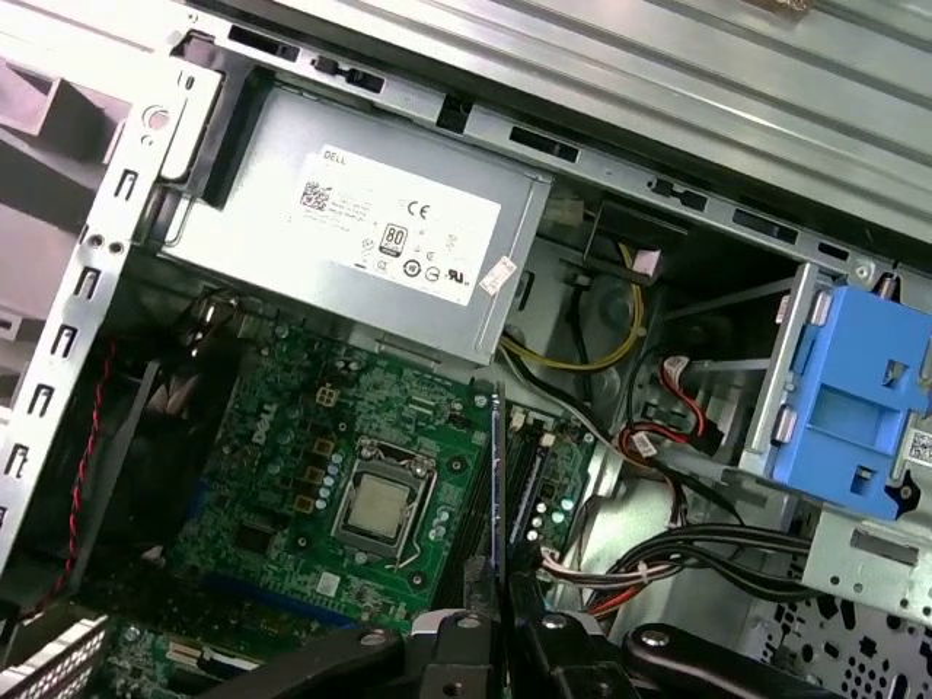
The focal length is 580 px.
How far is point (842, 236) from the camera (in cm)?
22.2
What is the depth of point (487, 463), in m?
0.356
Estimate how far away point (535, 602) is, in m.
0.128
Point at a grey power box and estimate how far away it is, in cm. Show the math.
Location: (380, 222)
Edges: (240, 173), (519, 270)
Span in the image = sqrt((519 - 240)**2 + (270 - 173)**2) = 295 px
Actual span ~ 11.4 cm
Depth = focal length * actual span / span in the image = 580 * 11.4 / 295 = 22.4 cm
